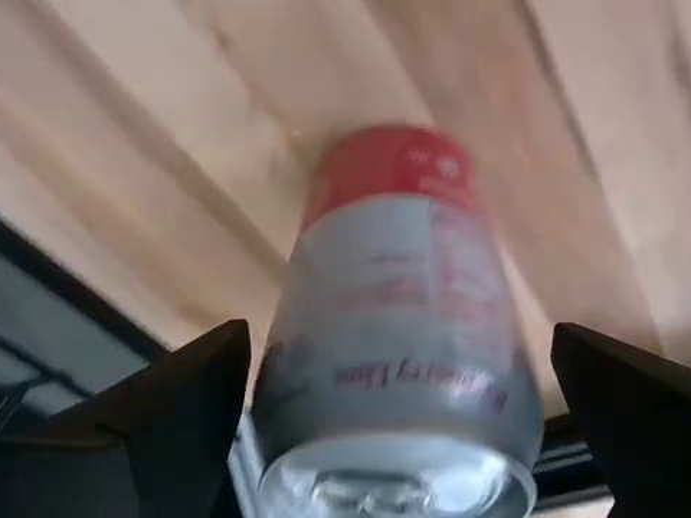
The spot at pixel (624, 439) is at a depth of 3.1 inches.
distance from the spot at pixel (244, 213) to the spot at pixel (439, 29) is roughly 4.0 inches
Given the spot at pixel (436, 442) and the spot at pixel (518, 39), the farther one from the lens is the spot at pixel (518, 39).
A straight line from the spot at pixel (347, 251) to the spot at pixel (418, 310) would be 1.0 inches long.
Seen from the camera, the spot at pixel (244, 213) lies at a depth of 7.6 inches.
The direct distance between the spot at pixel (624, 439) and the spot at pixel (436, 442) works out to 1.3 inches.
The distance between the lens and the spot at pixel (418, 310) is 3.6 inches.
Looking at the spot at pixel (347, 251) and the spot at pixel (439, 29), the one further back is the spot at pixel (439, 29).
